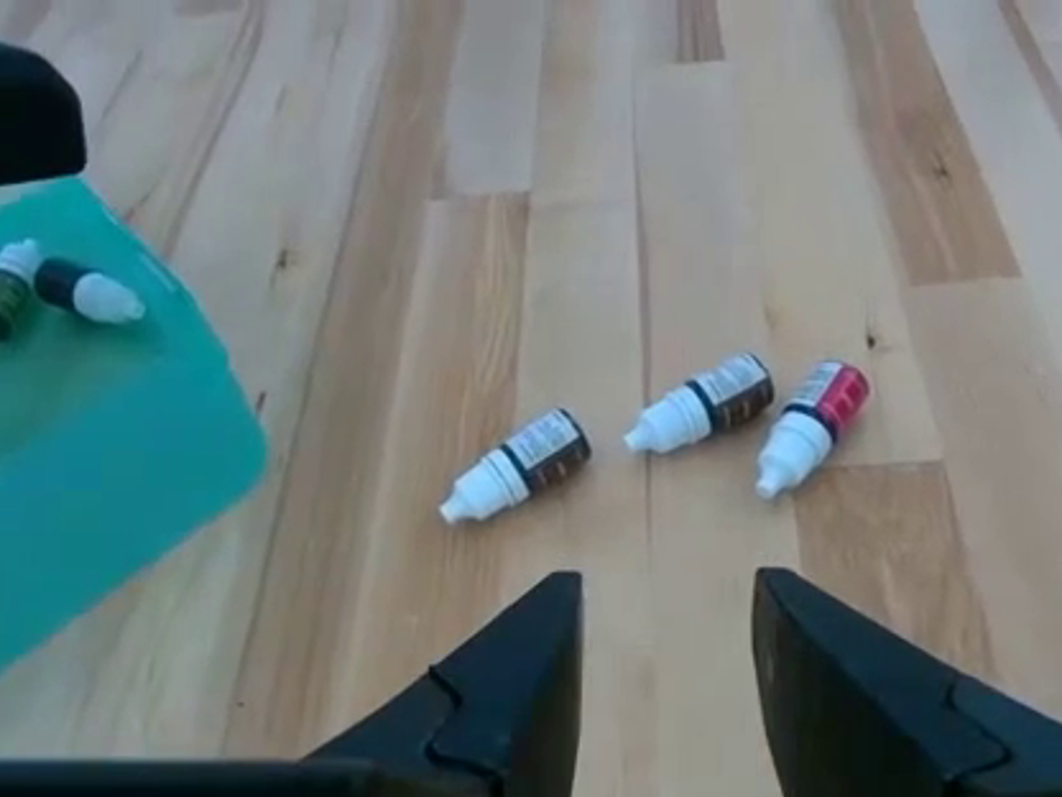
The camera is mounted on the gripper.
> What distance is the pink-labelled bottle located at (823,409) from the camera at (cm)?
24.3 cm
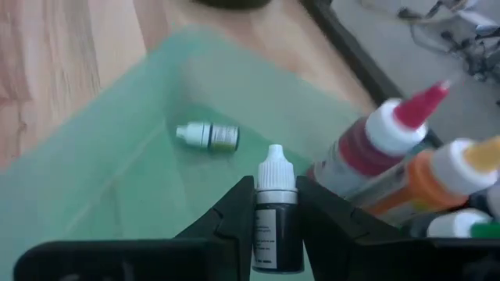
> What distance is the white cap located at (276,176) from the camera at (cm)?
9.7 cm
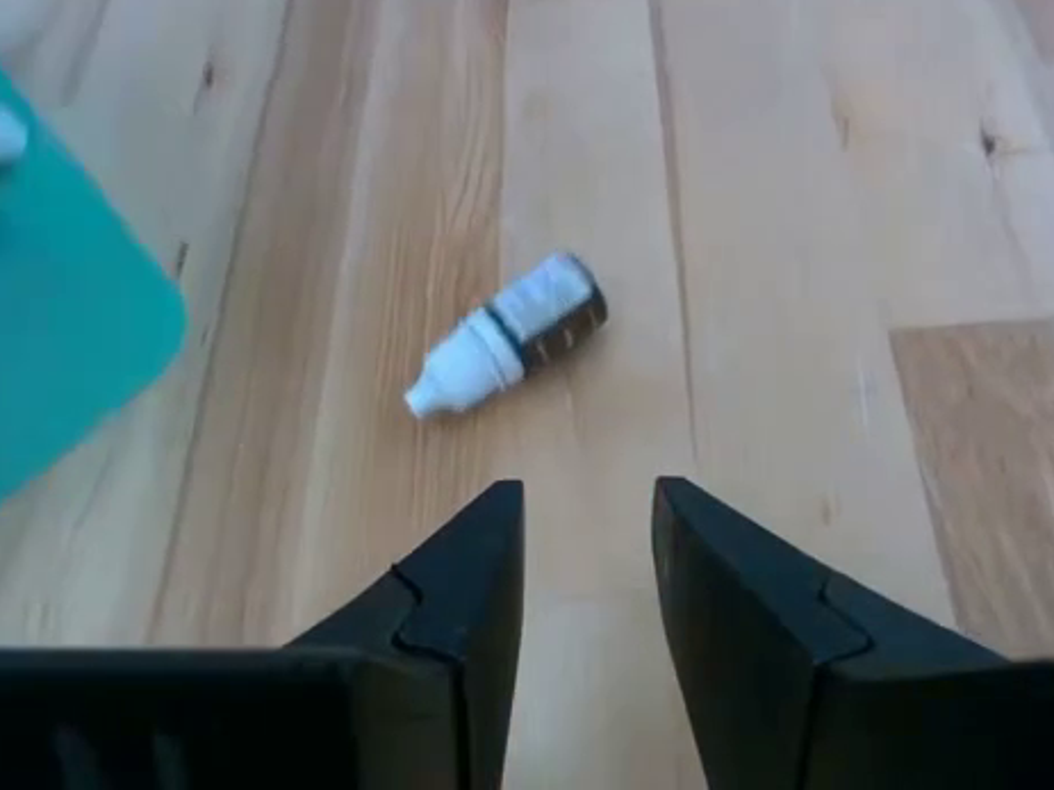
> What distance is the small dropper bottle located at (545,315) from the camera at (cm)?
15.8 cm
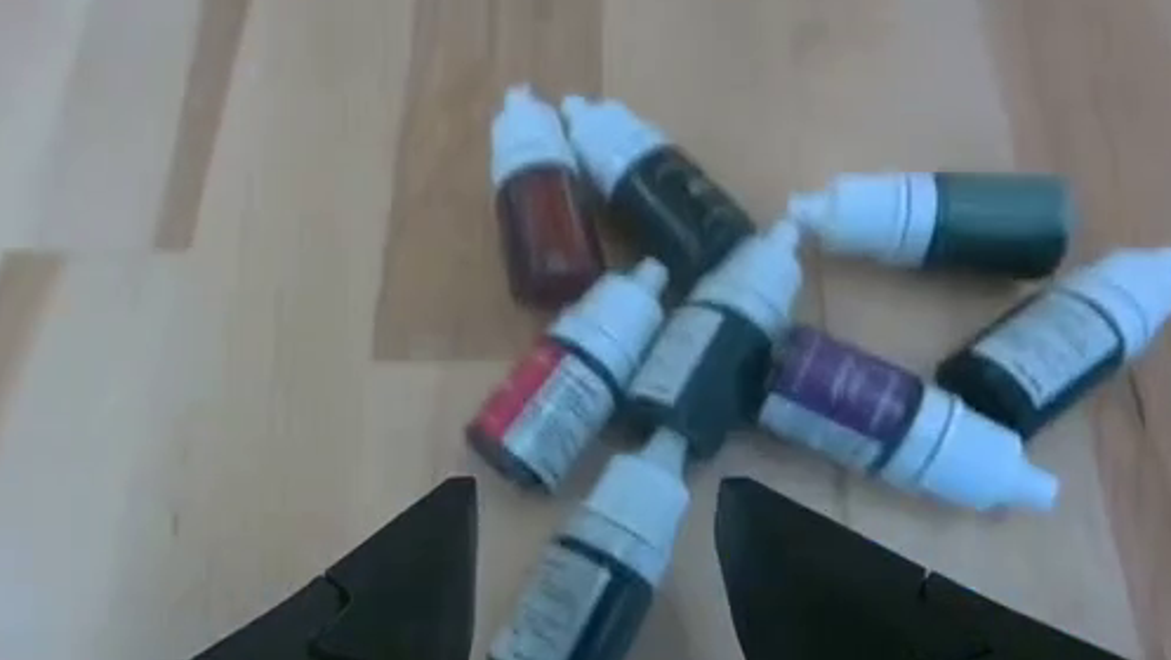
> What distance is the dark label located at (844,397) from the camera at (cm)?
12.4 cm
